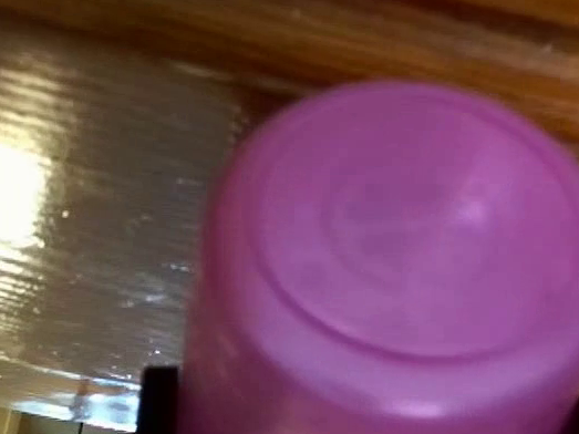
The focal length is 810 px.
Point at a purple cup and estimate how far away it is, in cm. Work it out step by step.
Pixel: (406, 290)
Edges: (203, 232), (561, 424)
Size in the image = √((561 − 203)² + (424 − 232)²) = 406 px
Real size ≈ 6.4 cm
Depth = focal length × real size ÷ size in the image = 810 × 6.4 ÷ 406 = 12.8 cm
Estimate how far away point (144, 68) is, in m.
0.14
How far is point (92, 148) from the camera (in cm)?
16.1
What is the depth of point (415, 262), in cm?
12.5
